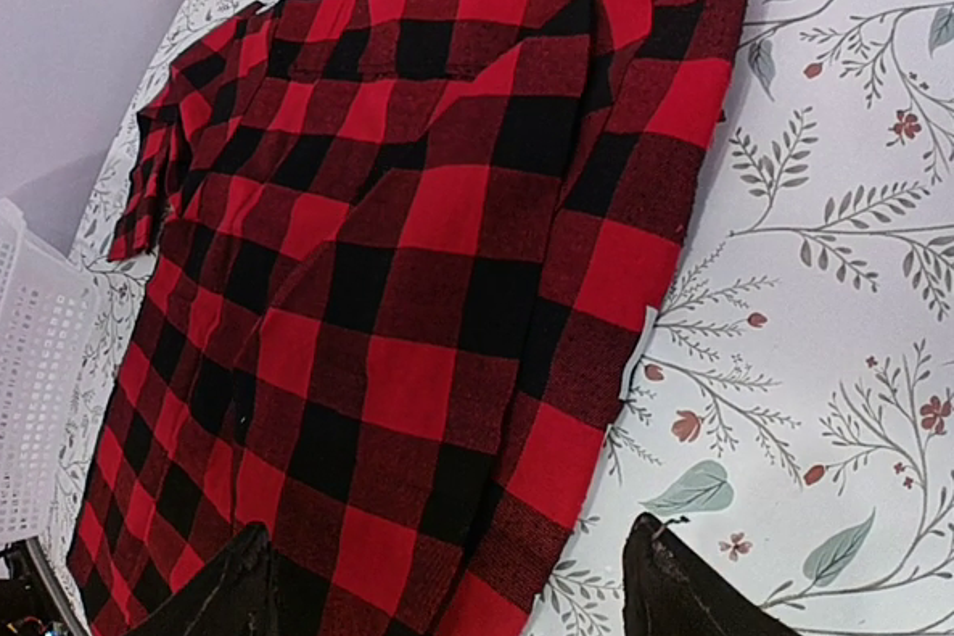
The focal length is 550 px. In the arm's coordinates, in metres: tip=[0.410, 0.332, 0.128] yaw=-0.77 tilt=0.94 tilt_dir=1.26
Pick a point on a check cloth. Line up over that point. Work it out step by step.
Check cloth: at (415, 174)
Where the gripper would land: (611, 500)
Offset right in the image ≈ -0.073 m
Offset up in the image ≈ 0.152 m
Image right, in the arm's axes = (cos(yaw), sin(yaw)) = (cos(-0.77), sin(-0.77)) = (0.718, -0.696)
Image up, in the arm's axes = (-sin(yaw), cos(yaw)) = (0.696, 0.718)
Move = offset right * image right + offset up * image up = -0.073 * (0.718, -0.696) + 0.152 * (0.696, 0.718) = (0.053, 0.160) m
Goal = tip + move = (0.410, 0.332) + (0.053, 0.160) = (0.463, 0.492) m
Length of the move = sqrt(0.053^2 + 0.160^2) = 0.169 m
Lined up before moving (within 0.02 m)? 0.169 >= 0.02, so no
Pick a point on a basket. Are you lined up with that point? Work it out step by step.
Basket: at (29, 303)
Where the gripper would land: (611, 500)
Offset right in the image ≈ -0.429 m
Offset up in the image ≈ 0.129 m
Image right, in the arm's axes = (cos(yaw), sin(yaw)) = (cos(-0.77), sin(-0.77)) = (0.718, -0.696)
Image up, in the arm's axes = (-sin(yaw), cos(yaw)) = (0.696, 0.718)
Move = offset right * image right + offset up * image up = -0.429 * (0.718, -0.696) + 0.129 * (0.696, 0.718) = (-0.218, 0.391) m
Goal = tip + move = (0.410, 0.332) + (-0.218, 0.391) = (0.192, 0.723) m
Length of the move = sqrt((-0.218)^2 + 0.391^2) = 0.448 m
Lined up (within 0.02 m)? 0.448 >= 0.02, so no
